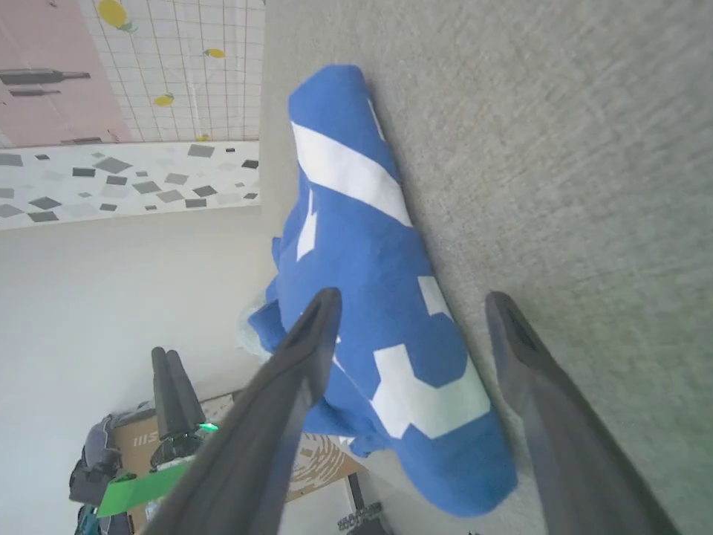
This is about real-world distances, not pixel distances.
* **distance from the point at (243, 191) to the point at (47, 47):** 835 millimetres
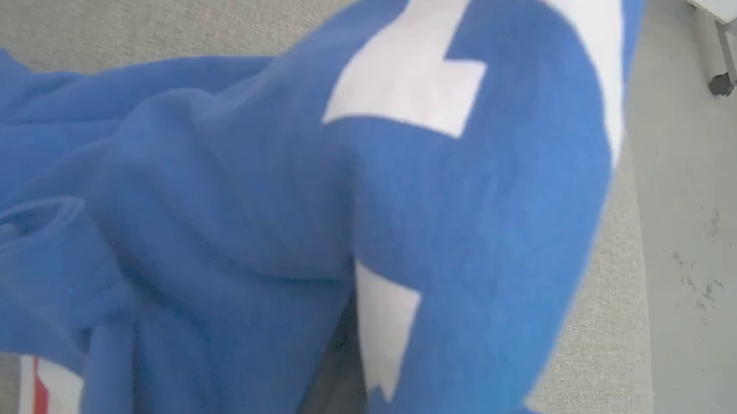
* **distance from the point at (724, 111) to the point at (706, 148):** 179 millimetres
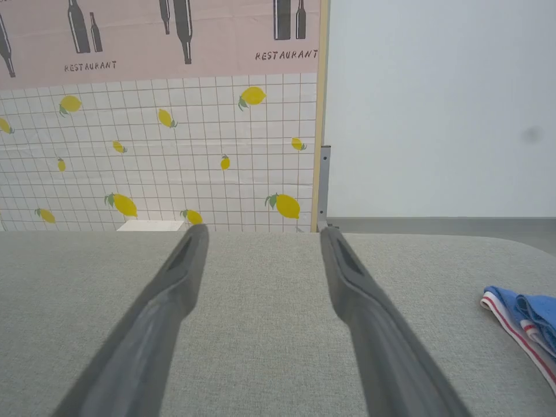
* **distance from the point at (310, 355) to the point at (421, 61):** 934 millimetres
